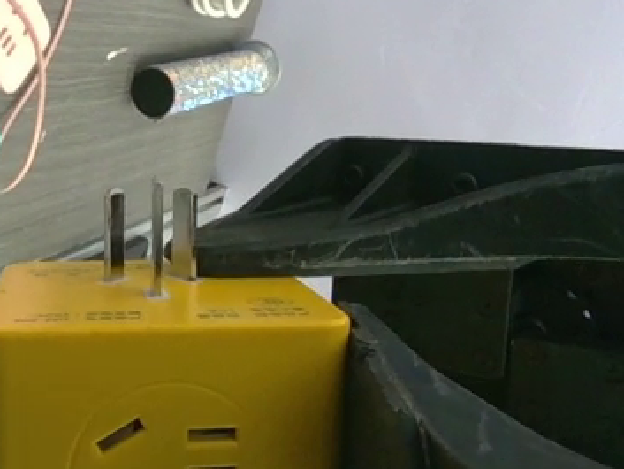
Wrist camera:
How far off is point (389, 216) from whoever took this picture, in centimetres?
17.2 centimetres.
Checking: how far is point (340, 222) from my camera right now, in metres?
0.174 metres.
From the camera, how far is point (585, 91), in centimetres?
77.1 centimetres.
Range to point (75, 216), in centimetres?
55.1 centimetres.
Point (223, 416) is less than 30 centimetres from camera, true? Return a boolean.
True
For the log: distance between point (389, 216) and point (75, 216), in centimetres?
42.5 centimetres.
